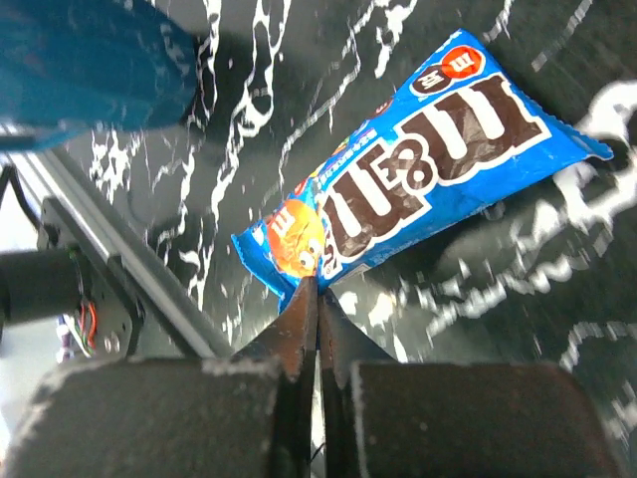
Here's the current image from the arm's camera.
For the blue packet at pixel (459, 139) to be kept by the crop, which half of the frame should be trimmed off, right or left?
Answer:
left
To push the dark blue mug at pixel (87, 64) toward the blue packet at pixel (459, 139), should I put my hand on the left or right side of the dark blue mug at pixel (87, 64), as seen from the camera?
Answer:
left
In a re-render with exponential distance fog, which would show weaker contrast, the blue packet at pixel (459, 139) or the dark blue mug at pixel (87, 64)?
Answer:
the dark blue mug
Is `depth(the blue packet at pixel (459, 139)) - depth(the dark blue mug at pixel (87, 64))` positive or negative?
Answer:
negative
